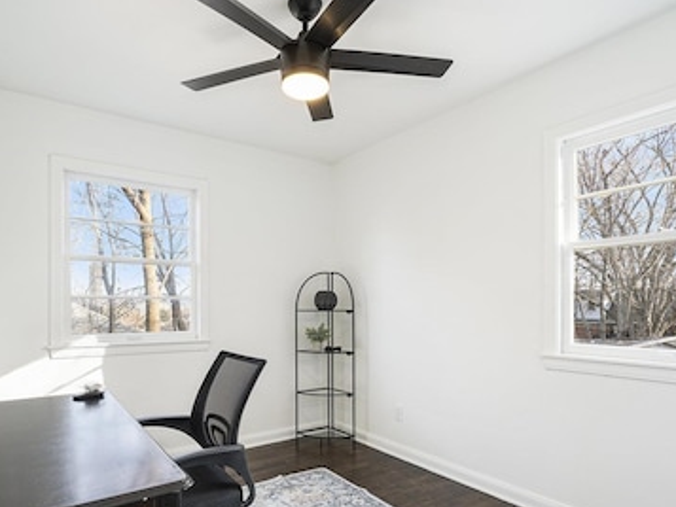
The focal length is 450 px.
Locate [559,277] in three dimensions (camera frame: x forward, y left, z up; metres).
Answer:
(2.78, -1.30, -0.17)

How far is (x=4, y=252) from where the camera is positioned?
282cm

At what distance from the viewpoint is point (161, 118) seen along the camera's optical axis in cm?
346

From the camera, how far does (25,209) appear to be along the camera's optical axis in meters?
2.94

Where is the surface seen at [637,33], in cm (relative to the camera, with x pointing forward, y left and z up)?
(261, -150, 109)

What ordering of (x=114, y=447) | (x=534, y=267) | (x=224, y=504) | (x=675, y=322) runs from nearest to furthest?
1. (x=114, y=447)
2. (x=224, y=504)
3. (x=675, y=322)
4. (x=534, y=267)

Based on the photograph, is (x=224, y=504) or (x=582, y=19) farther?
(x=582, y=19)

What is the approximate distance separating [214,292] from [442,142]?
84.1 inches

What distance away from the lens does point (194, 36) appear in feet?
8.10

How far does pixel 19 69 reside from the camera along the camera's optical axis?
2719mm

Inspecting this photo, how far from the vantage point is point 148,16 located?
230 cm

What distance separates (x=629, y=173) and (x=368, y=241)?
1993 millimetres

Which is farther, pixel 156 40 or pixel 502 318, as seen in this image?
pixel 502 318

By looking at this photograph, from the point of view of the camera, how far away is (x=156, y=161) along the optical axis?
3.54 metres

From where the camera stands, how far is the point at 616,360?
2.47 meters

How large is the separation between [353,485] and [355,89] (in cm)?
266

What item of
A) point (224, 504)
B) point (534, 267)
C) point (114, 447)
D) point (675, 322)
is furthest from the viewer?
point (534, 267)

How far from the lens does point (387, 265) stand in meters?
3.92

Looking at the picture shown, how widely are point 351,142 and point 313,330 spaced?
5.60ft

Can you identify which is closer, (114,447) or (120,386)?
(114,447)

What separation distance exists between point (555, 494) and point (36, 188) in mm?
3867

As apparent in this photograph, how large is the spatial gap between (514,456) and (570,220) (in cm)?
150

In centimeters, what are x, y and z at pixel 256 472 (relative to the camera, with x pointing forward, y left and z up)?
(308, 61, -163)
